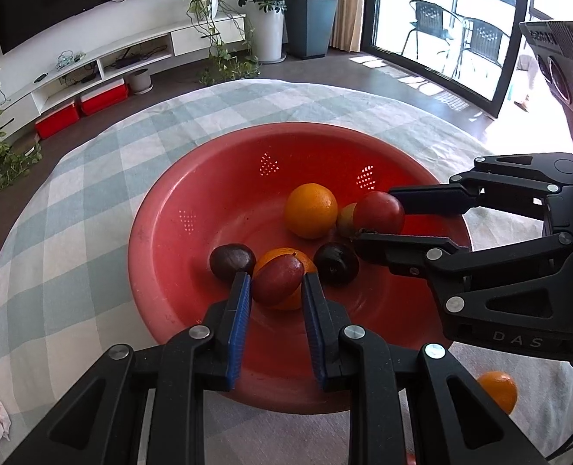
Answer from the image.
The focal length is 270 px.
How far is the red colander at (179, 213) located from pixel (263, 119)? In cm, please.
Around 19.8 cm, point to point.
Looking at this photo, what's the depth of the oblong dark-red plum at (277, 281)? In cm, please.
It's about 11.7 cm away.
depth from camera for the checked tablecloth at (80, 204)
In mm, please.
Approximately 217 mm.
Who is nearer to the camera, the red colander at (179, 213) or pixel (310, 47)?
Looks like the red colander at (179, 213).
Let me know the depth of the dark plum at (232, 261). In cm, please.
Depth: 15.8 cm.
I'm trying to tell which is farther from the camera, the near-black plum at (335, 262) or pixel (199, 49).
I'd go with pixel (199, 49).
